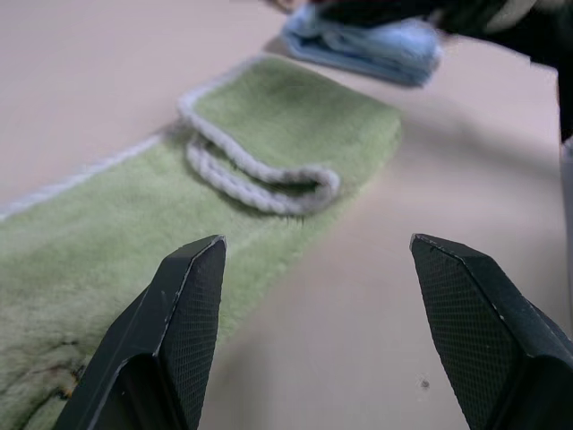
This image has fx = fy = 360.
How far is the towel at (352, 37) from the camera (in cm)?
37.1
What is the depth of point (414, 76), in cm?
36.7
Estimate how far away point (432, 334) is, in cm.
9.2
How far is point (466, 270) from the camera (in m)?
0.07
